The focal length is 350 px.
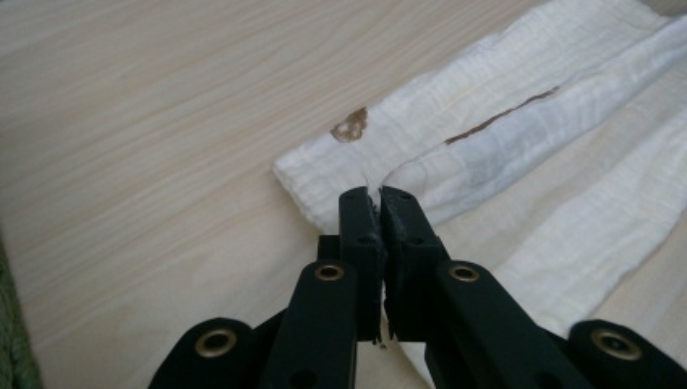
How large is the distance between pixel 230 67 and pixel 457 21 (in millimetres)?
176

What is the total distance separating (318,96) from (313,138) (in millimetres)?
48

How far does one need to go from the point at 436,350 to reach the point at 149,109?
0.765ft

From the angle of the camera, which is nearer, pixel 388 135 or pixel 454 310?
pixel 454 310

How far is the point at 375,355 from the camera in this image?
0.146 meters

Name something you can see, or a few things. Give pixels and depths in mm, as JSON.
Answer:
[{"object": "brown stain", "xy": [352, 123], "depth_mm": 198}, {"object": "cloth", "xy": [504, 136], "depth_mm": 189}]

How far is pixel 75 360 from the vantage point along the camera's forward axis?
0.149 m

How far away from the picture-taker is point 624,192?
0.184 meters

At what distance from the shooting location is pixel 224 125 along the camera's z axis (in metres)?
0.220

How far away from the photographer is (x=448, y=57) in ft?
0.816

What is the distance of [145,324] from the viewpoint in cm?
15.6

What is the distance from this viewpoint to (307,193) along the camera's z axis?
17.9cm

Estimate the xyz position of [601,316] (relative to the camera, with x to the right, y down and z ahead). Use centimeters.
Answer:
(11.2, 5.3, 15.1)

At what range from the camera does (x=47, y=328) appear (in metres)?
0.156

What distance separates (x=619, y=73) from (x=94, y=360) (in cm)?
31.5

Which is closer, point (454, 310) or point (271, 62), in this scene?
point (454, 310)

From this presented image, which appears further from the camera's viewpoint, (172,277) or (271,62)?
(271,62)

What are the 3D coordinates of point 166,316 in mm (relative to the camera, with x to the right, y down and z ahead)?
(-80, 55, 158)
